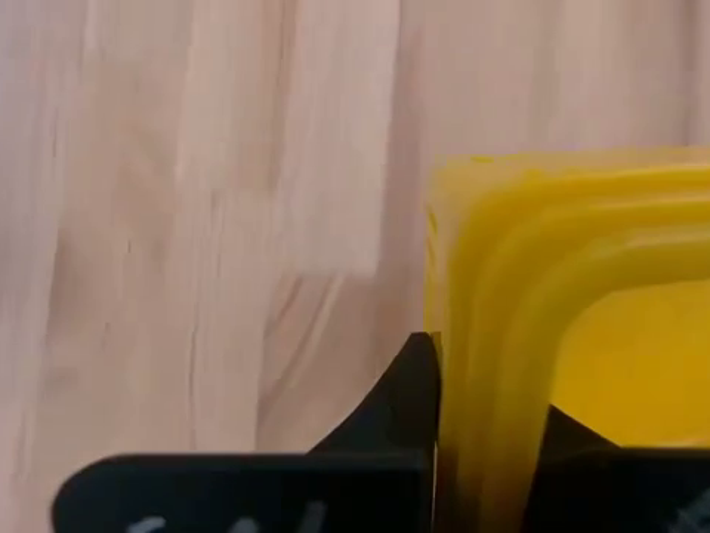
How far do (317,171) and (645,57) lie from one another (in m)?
0.154

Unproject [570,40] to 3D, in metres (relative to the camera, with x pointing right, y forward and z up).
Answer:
(0.095, 0.202, 0.099)

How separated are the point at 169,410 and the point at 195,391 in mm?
13

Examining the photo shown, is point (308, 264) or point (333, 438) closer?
point (333, 438)

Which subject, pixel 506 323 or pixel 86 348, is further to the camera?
pixel 86 348

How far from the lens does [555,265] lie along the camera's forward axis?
5.8cm

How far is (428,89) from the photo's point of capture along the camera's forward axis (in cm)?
20.4

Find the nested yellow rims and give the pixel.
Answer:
(636, 298)

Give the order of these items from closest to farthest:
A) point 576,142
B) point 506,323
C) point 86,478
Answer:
point 86,478 → point 506,323 → point 576,142

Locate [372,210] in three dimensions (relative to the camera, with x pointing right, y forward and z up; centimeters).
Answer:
(0.8, 20.2, 2.3)

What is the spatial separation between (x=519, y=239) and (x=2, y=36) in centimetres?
24.8

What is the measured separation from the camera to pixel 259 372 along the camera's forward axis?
0.200m

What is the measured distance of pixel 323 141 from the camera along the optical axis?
204 millimetres

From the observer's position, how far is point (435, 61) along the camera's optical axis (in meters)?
0.204

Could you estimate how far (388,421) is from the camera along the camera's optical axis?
0.214 ft

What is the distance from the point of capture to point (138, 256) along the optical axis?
0.205 m

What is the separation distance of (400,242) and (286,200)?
0.051 m

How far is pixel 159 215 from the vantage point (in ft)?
0.675
